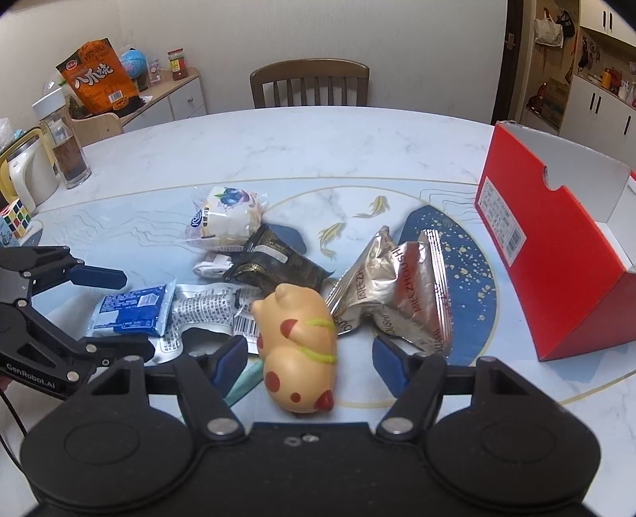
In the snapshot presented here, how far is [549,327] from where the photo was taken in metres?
0.170

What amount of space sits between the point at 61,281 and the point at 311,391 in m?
0.221

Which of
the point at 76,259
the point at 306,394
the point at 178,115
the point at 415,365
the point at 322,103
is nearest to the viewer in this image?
the point at 415,365

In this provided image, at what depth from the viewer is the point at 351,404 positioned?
6.94 inches

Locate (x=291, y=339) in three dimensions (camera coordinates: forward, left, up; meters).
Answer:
(0.159, 0.011, -0.037)

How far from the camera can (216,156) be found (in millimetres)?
418

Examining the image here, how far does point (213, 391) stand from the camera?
0.230 feet

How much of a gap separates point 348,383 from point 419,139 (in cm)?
41.8

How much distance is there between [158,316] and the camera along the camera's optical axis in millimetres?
199

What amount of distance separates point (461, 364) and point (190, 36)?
1.359 metres

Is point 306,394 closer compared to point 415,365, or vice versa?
point 415,365

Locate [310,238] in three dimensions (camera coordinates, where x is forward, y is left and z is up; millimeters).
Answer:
(281, 1, 32)

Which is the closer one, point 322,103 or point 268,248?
point 268,248

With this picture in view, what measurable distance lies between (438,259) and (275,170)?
0.834 ft

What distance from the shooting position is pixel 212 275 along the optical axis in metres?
0.244

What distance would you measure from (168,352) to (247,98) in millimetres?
1207

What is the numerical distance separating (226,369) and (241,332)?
92mm

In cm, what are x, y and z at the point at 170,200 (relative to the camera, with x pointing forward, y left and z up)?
(34.6, 18.3, 9.3)

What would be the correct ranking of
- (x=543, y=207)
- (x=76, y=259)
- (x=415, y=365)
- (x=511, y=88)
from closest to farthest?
(x=415, y=365) < (x=543, y=207) < (x=76, y=259) < (x=511, y=88)

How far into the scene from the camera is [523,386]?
64 mm

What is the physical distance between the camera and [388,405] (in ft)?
0.570

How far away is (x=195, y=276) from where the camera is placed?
256 mm

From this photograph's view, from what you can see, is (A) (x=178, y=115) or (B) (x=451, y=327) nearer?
(B) (x=451, y=327)
